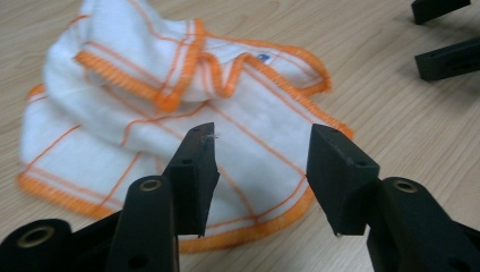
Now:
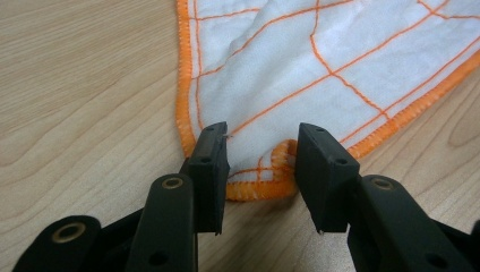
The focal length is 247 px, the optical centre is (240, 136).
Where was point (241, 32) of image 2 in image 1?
hidden
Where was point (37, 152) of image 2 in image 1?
out of view
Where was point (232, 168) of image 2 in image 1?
moved
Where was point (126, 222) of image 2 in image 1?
on the gripper
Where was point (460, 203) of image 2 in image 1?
out of view
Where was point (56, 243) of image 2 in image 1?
on the gripper
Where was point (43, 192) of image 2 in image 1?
out of view
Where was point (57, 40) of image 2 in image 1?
out of view
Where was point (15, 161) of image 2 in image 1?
out of view
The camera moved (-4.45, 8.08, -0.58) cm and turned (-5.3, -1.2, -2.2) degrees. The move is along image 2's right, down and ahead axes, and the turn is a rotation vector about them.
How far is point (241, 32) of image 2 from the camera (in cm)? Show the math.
Same point in image 1: hidden, so can't triangulate
Estimated depth ≈ 14.6 cm
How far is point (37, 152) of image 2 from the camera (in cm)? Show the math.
Same point in image 1: out of view, so can't triangulate
Estimated depth ≈ 11.4 cm
